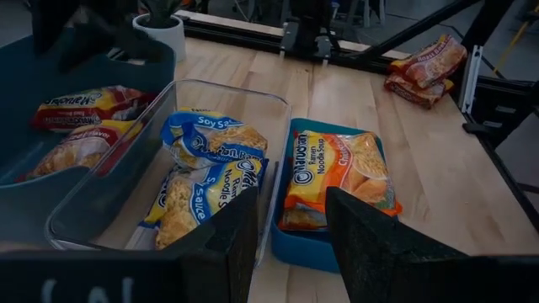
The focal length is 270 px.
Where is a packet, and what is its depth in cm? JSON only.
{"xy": [208, 140], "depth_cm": 29.8}
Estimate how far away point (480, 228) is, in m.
0.370
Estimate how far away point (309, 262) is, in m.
0.281
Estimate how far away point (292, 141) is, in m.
0.370
